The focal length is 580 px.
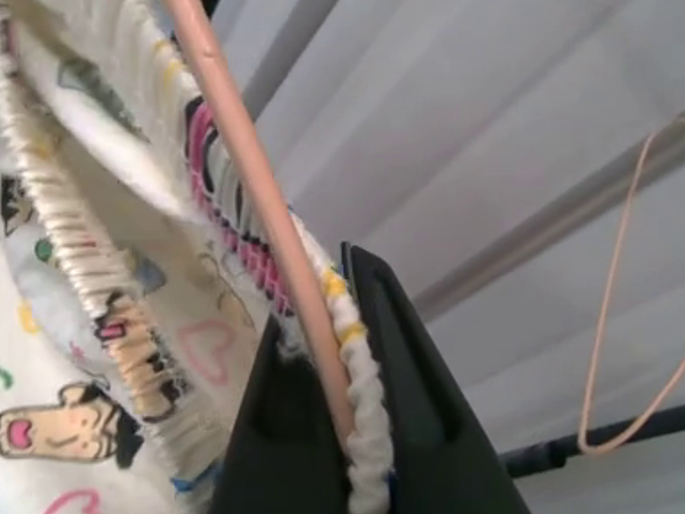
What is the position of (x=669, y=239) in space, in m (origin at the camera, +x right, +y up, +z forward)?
(0.421, 0.022, 0.787)

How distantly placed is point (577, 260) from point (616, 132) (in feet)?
0.61

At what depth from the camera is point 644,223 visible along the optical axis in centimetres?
80.6

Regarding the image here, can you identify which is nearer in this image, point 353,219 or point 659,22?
point 659,22

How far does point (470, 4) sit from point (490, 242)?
36.5cm

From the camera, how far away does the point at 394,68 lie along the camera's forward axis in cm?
99.3

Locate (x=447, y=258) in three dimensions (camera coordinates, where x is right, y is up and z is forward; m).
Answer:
(0.181, -0.003, 1.036)

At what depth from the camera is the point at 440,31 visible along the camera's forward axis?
0.92 m

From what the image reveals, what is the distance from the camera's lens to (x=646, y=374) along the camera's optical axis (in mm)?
843

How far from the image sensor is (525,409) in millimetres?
988

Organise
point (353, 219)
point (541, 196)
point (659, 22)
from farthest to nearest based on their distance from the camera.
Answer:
point (353, 219) > point (541, 196) > point (659, 22)

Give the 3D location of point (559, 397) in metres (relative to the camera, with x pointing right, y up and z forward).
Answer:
(0.342, -0.224, 0.943)

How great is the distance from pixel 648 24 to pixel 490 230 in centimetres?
35.3

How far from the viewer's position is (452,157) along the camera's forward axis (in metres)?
0.96

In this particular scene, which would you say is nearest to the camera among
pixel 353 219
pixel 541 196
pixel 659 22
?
pixel 659 22

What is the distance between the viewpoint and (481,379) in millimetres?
1039

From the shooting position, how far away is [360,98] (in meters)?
1.06

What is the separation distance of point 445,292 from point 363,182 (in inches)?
9.94

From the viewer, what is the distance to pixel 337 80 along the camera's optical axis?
1.10 m

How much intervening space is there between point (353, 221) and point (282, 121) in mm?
284

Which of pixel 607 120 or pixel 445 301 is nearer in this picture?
pixel 607 120

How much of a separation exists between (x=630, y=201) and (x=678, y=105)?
0.12 meters

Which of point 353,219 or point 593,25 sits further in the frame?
point 353,219
